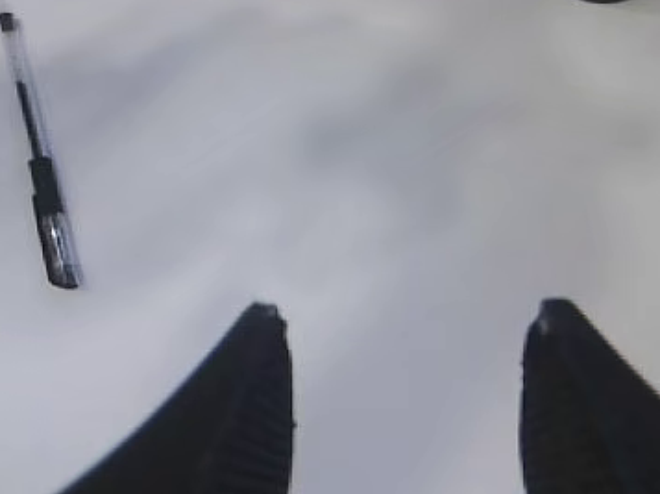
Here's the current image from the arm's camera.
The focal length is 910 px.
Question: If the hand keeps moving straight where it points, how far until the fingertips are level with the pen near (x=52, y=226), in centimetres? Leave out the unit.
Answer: 29.2

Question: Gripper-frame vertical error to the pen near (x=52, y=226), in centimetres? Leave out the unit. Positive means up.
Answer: -15.1

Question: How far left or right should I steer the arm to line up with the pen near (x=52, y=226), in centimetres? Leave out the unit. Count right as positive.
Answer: -16.6

